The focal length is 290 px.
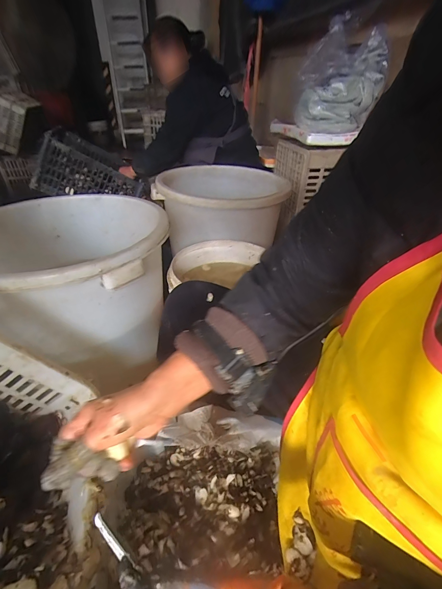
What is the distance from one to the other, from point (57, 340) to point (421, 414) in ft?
2.00

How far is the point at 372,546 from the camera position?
260 mm

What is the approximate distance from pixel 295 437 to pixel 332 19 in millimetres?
1437

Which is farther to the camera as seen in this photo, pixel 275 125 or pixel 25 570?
pixel 275 125

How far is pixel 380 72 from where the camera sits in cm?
108.2

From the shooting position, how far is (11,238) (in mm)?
773

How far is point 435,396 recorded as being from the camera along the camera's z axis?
0.12 meters

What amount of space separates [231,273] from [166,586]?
2.415ft

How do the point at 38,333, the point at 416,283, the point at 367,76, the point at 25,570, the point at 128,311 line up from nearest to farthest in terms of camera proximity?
the point at 416,283
the point at 25,570
the point at 38,333
the point at 128,311
the point at 367,76

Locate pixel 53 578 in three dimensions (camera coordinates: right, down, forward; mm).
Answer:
(-176, 298, 308)

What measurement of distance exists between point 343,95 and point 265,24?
117.3 cm

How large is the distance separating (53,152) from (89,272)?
3.628ft

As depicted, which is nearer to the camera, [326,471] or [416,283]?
[416,283]

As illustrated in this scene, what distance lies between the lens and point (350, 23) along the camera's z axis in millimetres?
1081

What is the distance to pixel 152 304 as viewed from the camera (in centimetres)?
70.3

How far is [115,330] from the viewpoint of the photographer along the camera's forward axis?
0.64m

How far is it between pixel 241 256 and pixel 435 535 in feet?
2.54

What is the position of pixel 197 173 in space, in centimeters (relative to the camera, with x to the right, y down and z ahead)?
(-9.2, -46.9, 113.9)

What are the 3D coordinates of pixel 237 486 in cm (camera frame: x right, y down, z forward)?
(3.2, 37.2, 56.9)

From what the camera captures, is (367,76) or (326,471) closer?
(326,471)

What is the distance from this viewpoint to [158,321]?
0.74 meters

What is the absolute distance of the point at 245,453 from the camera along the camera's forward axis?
0.64m

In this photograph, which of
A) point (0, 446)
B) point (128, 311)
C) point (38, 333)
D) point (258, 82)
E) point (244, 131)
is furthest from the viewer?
point (258, 82)
